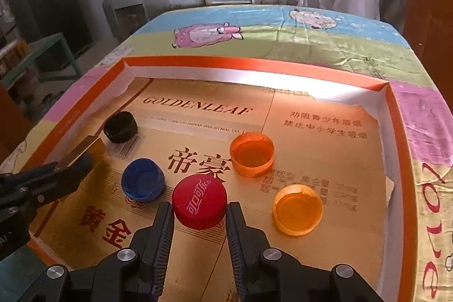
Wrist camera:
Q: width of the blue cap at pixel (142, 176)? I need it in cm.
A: roughly 3.0 cm
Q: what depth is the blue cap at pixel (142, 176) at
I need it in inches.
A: 6.5 in or so.
